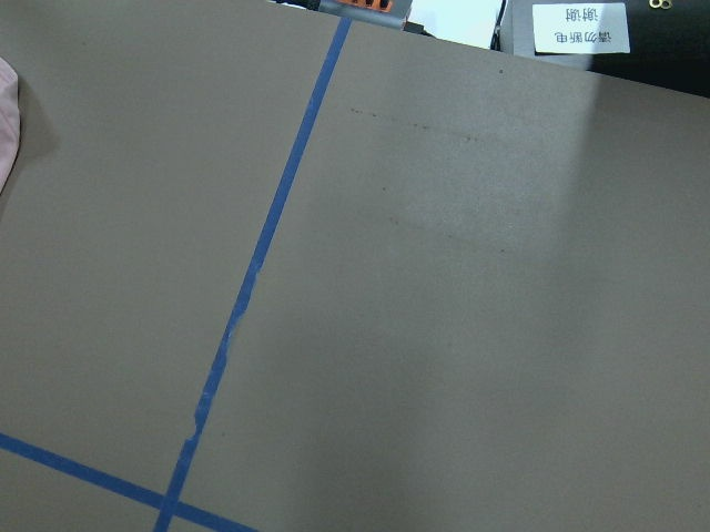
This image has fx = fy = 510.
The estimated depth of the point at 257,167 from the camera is 40.9 centimeters.
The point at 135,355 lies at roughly 38.5 centimeters from the camera.
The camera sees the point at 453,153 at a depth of 39.9 centimeters.
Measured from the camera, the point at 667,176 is 38.2 centimeters away.
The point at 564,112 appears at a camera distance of 39.9 centimeters.
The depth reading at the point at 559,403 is 35.4 centimeters.
